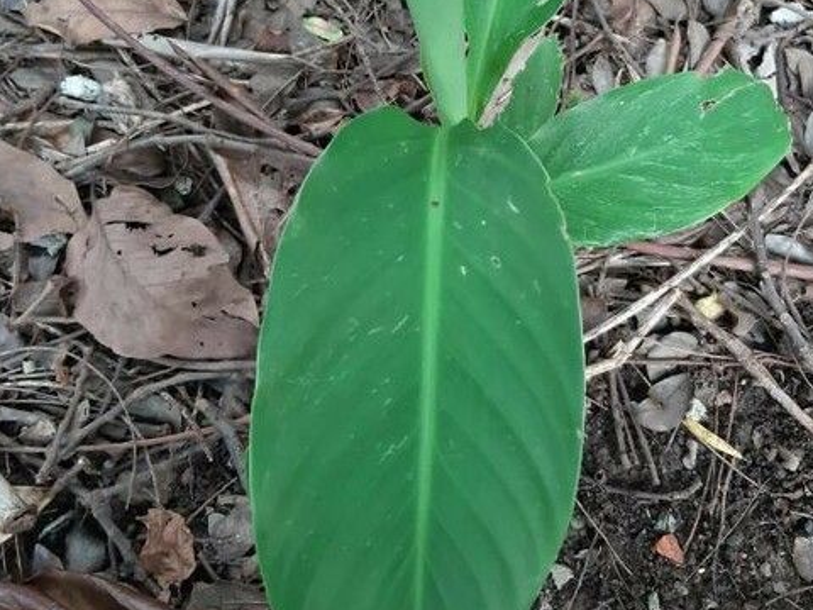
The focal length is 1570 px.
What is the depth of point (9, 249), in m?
0.79
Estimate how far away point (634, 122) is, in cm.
70.8
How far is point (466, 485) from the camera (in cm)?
59.2
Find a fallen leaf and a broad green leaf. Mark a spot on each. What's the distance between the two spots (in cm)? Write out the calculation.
Fallen leaf: at (158, 283), depth: about 76.9 cm
Broad green leaf: at (661, 155), depth: about 69.9 cm
Gap across the image: about 24.7 cm
Depth gap = 76.9 - 69.9 = 7.0 cm
Distance = sqrt(gap across the image^2 + depth gap^2) = sqrt(24.7^2 + 7.0^2) = 25.7 cm
